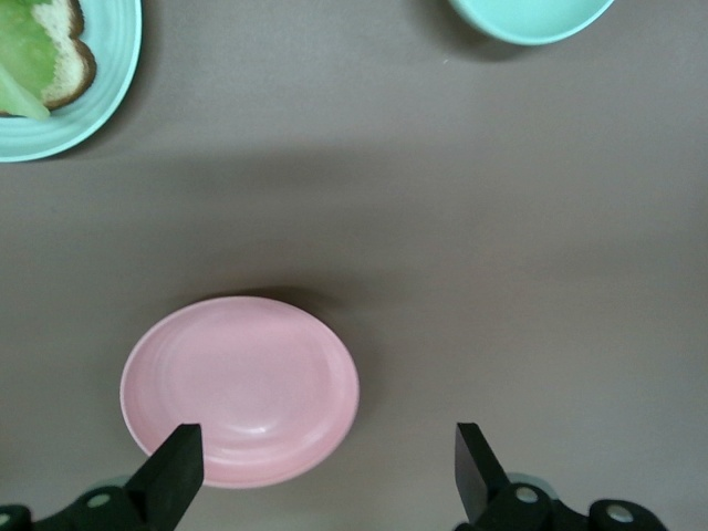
Left or right: which direction should I push the blue plate seen at (112, 33) to widen its gap from the photo's centre line? -> left
To find the blue plate seen at (112, 33) in a copy of this photo rotated 180 degrees, should you look on the right or left? -> right
